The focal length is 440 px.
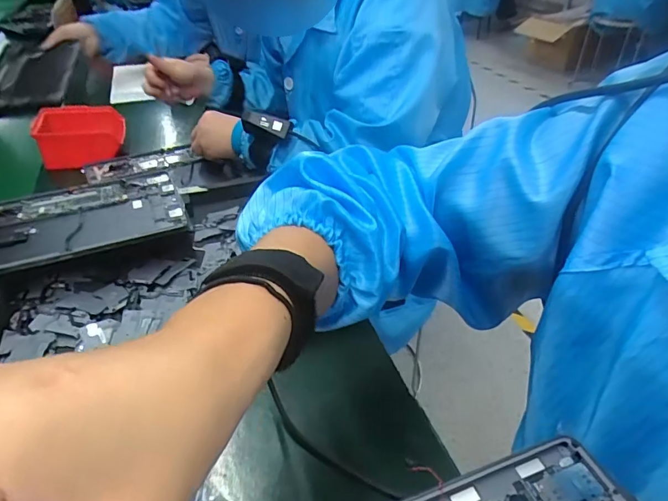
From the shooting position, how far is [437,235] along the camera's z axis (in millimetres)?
288

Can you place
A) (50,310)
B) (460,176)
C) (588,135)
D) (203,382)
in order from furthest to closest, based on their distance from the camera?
(50,310) > (460,176) > (588,135) > (203,382)

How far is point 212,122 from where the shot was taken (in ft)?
2.28

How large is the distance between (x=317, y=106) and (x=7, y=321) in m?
0.51

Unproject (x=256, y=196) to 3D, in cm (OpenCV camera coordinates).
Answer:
(-5.4, -3.7, 30.7)

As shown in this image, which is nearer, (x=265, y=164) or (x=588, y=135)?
(x=588, y=135)

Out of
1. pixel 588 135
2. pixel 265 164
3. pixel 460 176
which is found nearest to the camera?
pixel 588 135

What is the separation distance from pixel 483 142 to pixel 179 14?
44.24 inches

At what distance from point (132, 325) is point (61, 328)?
68 millimetres

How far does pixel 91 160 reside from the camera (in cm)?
74.7

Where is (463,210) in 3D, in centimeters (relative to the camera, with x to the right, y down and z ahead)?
(8.2, -2.5, 28.1)

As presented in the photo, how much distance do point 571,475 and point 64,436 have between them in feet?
0.68

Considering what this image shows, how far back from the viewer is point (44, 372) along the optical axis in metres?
0.12

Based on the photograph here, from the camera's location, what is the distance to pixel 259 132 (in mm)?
638

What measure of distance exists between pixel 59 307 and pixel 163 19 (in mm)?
941

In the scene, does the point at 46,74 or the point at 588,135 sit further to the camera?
the point at 46,74

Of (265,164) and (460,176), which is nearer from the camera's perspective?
(460,176)

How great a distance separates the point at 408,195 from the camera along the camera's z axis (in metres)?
0.31

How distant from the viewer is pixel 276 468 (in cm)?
36.5

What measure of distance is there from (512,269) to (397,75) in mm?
380

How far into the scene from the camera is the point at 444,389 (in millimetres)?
1266

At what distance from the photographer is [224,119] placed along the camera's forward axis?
700mm

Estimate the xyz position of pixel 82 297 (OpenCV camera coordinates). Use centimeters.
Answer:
(-27.4, 5.1, 48.4)
